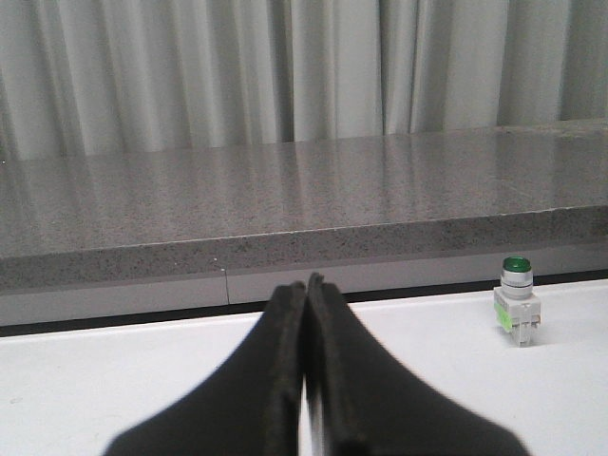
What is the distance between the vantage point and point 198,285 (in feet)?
1.749

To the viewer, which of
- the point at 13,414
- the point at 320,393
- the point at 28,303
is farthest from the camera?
the point at 28,303

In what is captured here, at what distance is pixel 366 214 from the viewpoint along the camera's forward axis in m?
0.560

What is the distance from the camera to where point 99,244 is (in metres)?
0.517

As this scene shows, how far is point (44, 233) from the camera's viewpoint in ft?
1.860

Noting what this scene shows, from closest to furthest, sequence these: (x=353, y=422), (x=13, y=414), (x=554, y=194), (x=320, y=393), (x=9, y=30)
(x=353, y=422) < (x=320, y=393) < (x=13, y=414) < (x=554, y=194) < (x=9, y=30)

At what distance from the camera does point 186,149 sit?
1.155 meters

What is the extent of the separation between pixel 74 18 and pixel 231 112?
0.389m

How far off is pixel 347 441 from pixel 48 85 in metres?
1.232

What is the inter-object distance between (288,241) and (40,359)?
279 millimetres

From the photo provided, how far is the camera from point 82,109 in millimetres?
1079

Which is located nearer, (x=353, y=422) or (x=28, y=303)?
(x=353, y=422)

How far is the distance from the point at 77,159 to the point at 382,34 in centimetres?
78.0

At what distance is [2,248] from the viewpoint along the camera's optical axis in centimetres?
52.4

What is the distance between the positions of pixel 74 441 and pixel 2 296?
22.2cm

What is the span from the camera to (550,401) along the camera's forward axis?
378 millimetres

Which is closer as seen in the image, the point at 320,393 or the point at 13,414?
the point at 320,393

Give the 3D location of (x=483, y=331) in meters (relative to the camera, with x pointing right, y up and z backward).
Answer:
(0.181, -0.126, -0.477)

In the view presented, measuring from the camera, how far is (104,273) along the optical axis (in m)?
0.512

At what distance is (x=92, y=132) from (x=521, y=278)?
100.1 centimetres

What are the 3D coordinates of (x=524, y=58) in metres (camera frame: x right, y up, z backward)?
(0.554, 0.374, -1.182)

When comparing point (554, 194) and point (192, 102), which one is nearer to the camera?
point (554, 194)

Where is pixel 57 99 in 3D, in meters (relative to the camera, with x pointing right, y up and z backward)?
(-0.581, 0.253, -1.104)
